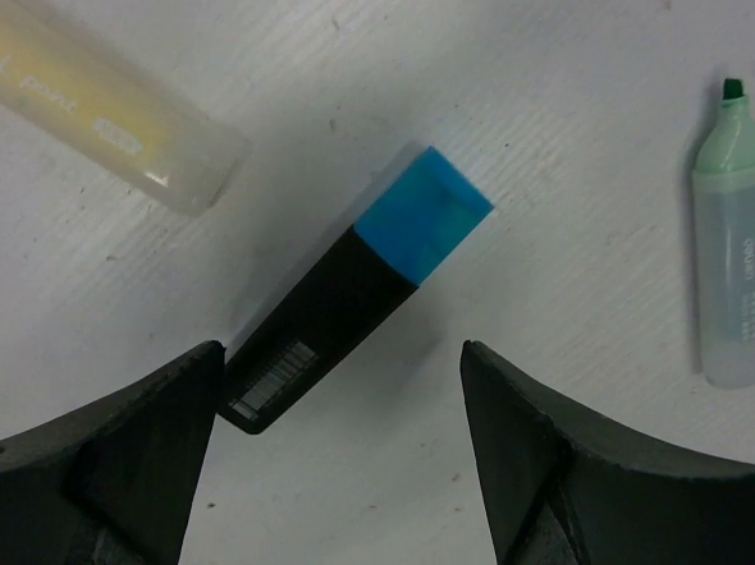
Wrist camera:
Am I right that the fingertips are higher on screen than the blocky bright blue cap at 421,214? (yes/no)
no
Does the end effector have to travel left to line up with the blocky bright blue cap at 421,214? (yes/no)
no
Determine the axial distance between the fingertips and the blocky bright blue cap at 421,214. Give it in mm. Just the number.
21
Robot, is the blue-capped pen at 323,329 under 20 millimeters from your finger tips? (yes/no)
yes
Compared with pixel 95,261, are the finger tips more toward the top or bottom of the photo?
bottom
